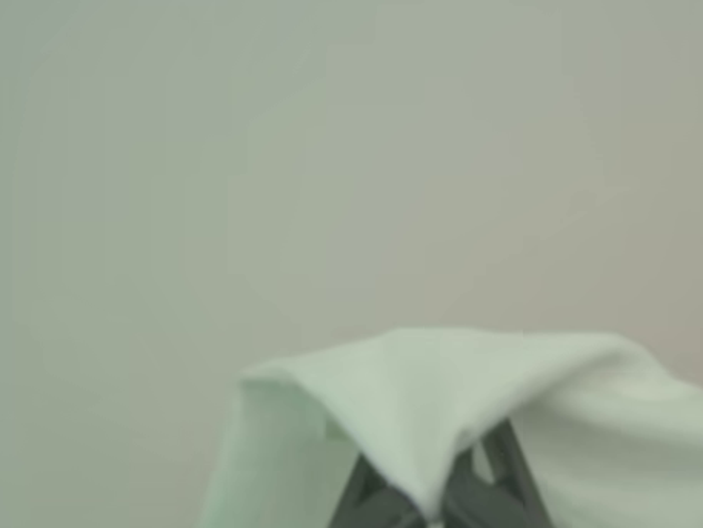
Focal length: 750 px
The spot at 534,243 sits 31 cm from the camera.
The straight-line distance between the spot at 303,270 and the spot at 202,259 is 4 cm.
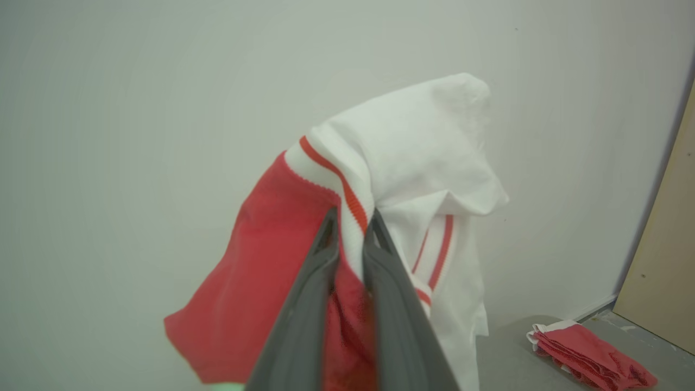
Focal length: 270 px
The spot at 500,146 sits 59 cm from the camera.
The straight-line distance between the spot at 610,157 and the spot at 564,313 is 56 cm.
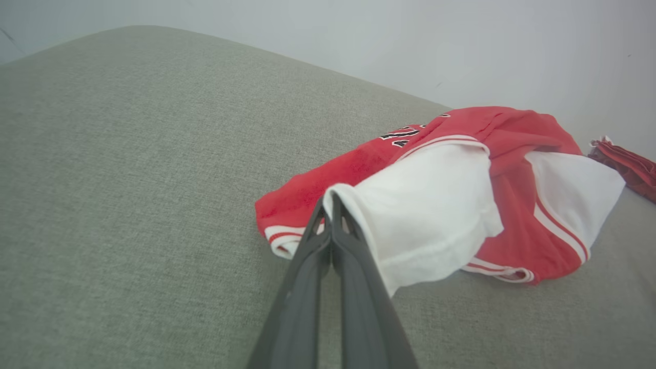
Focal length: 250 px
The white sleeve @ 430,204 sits 12 cm from the camera.
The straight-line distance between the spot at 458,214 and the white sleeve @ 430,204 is 2 cm.
